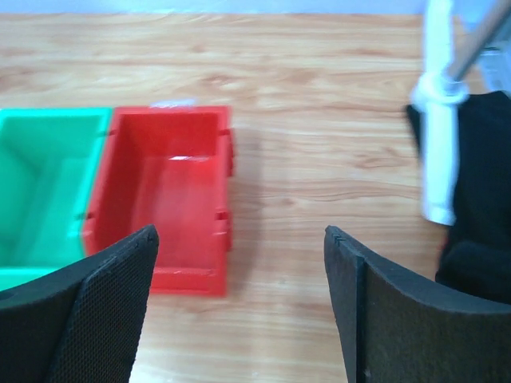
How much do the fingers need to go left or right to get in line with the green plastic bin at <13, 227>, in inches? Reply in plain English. To be in line with the green plastic bin at <13, 227>, the fingertips should slide 9.8 inches to the left.
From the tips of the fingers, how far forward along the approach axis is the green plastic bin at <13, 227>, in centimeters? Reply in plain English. Measured along the approach axis, the fingertips are short of the green plastic bin at <13, 227> by 11.8 centimeters.
